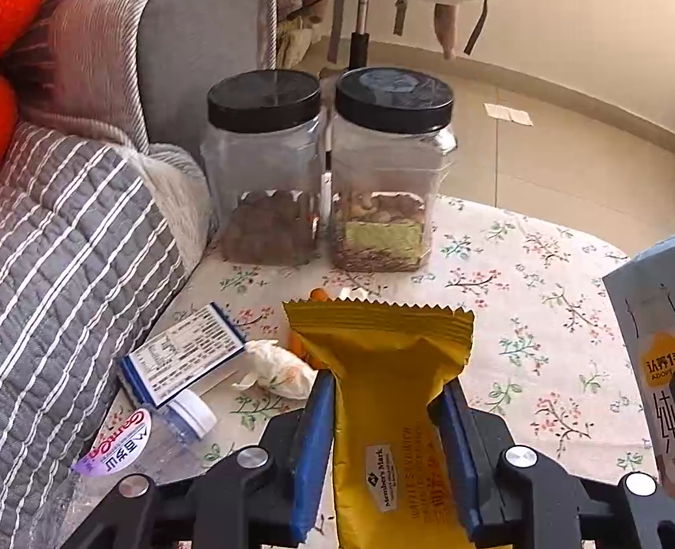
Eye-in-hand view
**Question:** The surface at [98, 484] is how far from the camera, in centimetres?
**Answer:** 17.5 centimetres

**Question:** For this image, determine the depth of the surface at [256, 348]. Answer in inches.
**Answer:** 10.8 inches

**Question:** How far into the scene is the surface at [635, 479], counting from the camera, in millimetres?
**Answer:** 57 millimetres

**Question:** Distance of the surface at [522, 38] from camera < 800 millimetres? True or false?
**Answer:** false

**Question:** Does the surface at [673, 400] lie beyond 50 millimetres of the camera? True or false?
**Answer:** true

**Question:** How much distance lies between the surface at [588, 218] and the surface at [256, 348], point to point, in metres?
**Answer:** 0.944 metres

